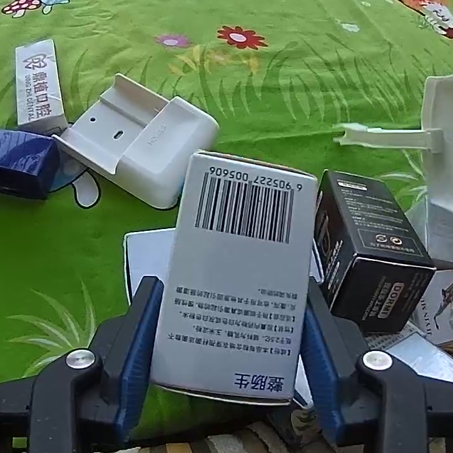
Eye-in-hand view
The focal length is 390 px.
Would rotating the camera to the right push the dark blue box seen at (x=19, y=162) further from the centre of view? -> Yes
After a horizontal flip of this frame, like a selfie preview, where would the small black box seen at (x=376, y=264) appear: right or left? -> Left
